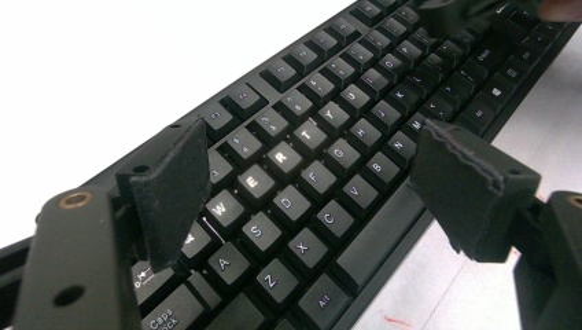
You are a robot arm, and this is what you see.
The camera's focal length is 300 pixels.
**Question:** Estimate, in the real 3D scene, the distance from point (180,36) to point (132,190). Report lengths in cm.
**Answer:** 16.8 centimetres.

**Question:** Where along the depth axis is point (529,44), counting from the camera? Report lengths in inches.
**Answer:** 8.1 inches.

